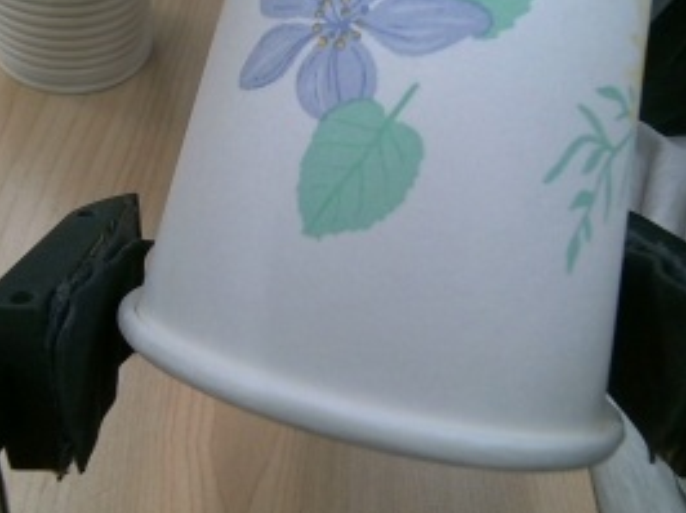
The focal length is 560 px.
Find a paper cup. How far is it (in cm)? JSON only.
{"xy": [375, 297], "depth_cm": 5.2}
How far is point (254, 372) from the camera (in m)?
0.063
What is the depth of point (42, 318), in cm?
6.6
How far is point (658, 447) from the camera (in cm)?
7.3
